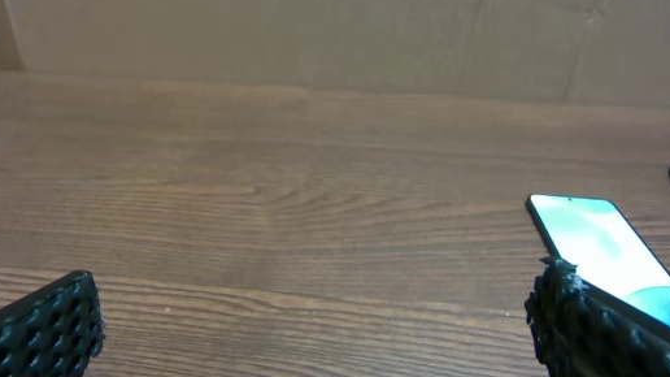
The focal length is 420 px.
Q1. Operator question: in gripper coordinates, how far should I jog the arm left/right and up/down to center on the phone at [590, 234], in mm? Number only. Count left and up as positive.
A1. (-237, -147)

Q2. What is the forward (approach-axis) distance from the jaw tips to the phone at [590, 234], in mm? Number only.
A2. 207

